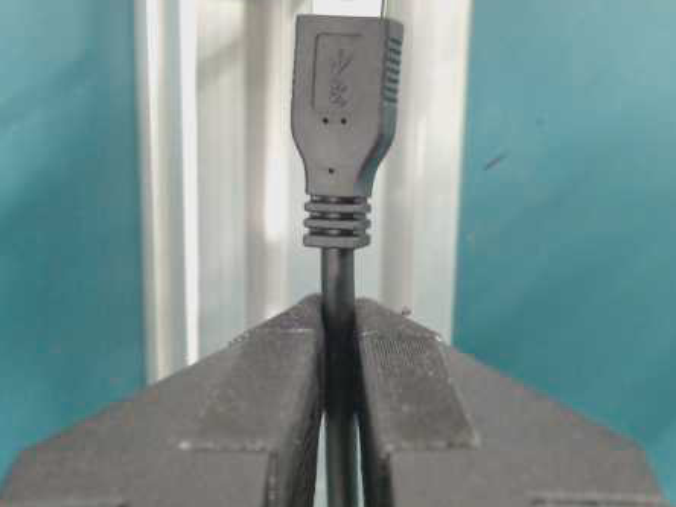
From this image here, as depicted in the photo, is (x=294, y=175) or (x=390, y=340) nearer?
(x=390, y=340)

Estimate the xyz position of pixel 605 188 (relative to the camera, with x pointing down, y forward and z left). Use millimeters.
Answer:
(-17, 256, -69)

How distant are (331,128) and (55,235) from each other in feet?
0.224

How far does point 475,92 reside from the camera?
23.1 cm

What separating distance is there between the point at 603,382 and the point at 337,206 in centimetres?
14.6

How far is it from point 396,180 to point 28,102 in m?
0.071

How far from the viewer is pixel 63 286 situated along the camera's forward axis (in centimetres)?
19.4

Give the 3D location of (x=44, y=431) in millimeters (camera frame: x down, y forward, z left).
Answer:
(36, 198, 59)

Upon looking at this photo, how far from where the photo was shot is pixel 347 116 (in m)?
0.150

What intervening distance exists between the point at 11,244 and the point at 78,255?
1.3cm

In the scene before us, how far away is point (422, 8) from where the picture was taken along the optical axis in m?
0.193

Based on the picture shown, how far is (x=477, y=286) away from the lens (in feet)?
0.799

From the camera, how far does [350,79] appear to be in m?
0.149

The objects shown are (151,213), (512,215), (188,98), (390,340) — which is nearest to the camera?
(390,340)

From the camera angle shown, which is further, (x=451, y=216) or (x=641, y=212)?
(x=641, y=212)

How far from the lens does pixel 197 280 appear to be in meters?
0.179

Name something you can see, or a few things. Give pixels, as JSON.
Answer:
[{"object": "USB cable", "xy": [341, 297]}]

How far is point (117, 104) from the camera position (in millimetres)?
191
